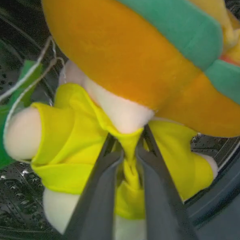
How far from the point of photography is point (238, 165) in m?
0.181

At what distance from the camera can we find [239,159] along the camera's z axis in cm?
18.1

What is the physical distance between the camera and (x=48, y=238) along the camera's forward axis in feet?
0.705

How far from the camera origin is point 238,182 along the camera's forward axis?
0.583 feet

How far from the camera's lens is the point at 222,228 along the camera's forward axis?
0.564 feet

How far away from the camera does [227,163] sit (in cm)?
19.4

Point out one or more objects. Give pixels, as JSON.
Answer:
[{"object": "plush laundry", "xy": [104, 136]}]

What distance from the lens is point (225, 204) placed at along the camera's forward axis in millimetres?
181
